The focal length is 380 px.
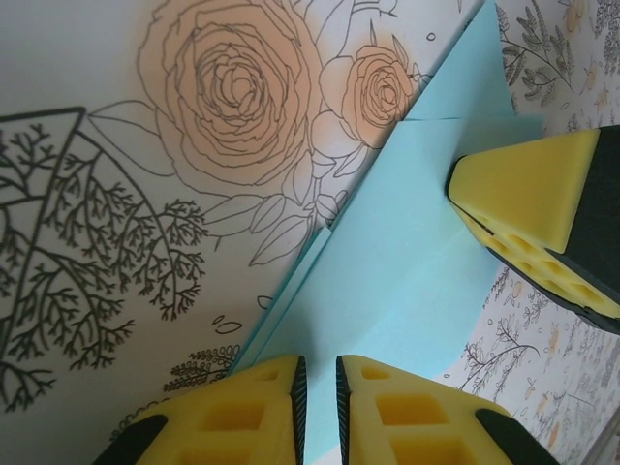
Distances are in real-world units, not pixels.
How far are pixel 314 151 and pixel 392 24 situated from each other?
0.042 m

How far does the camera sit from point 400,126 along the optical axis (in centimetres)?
10.7

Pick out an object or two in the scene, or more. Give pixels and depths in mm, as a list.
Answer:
- floral table (117, 117): 61 mm

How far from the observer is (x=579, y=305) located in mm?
129

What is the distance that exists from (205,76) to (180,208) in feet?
0.082

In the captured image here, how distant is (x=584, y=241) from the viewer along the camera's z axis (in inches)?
3.86

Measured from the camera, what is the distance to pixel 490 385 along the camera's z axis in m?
0.190

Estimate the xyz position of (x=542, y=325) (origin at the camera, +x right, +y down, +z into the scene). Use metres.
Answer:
(0.139, 0.056, 0.227)

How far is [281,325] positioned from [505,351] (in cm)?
15.4

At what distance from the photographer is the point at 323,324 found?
10.1 cm

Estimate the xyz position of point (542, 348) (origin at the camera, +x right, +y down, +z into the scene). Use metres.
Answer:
(0.146, 0.073, 0.237)

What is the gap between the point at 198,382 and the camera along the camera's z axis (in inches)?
3.13

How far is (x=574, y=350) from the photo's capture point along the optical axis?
0.966ft

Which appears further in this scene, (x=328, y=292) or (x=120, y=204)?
(x=328, y=292)

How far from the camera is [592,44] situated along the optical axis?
7.74 inches

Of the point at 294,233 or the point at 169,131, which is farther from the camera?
the point at 294,233

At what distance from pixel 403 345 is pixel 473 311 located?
0.049m
